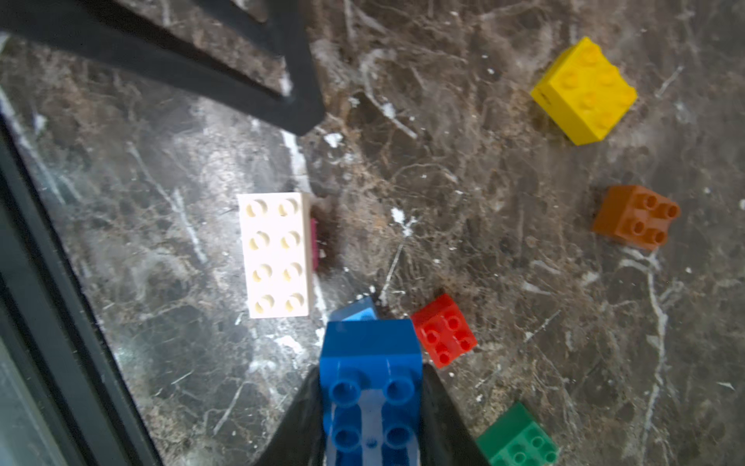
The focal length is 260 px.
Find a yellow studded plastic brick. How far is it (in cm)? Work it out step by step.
Pixel: (583, 93)
Edges: (556, 61), (614, 125)
Size in the image = √((614 - 556)² + (125 - 61)²) = 86 px
True size ≈ 5.0 cm
Depth = focal length · true size / size in the image = 260 · 5.0 / 86 = 15.1 cm
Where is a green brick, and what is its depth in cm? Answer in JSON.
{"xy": [513, 444], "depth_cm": 18.6}
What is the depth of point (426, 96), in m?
0.17
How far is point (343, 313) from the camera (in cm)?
17.7
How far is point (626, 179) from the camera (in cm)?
18.4
